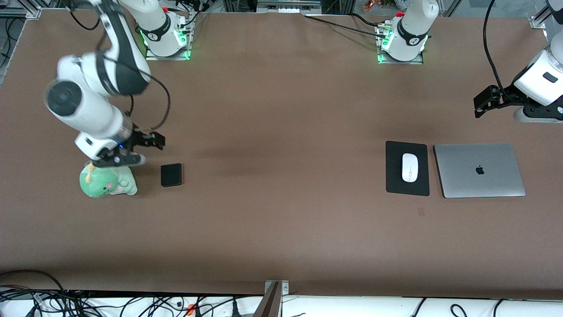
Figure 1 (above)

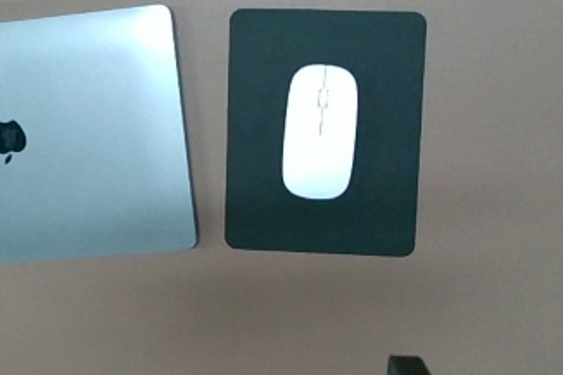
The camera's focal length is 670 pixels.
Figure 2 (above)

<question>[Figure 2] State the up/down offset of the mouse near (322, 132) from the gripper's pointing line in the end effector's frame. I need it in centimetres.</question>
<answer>Just 1.5 cm up.</answer>
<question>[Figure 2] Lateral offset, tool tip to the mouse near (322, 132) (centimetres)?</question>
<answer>Approximately 8.4 cm to the right.</answer>
